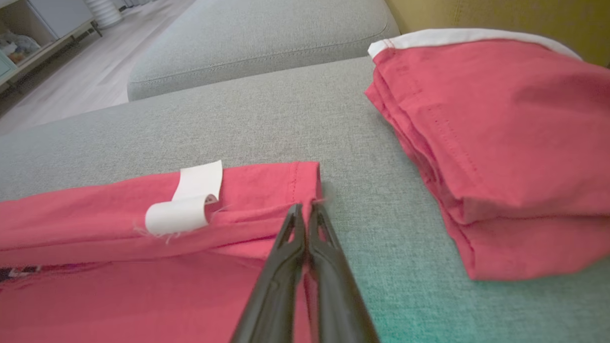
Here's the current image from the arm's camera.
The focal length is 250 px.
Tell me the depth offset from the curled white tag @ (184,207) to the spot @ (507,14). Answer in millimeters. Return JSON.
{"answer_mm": 227}

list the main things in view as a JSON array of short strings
["red fabric with a white strip", "folded red fabric with a white edge", "gripper fingers", "grey cushioned surface", "grey cushion", "yellow upholstery", "floor", "low cabinet"]

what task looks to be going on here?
The gripper seems to be handling or folding red fabric on a cushioned seat.

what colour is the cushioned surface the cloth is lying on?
grey, with a greenish tint in places

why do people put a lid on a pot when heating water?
The lid keeps heat and steam in, so the water boils sooner.

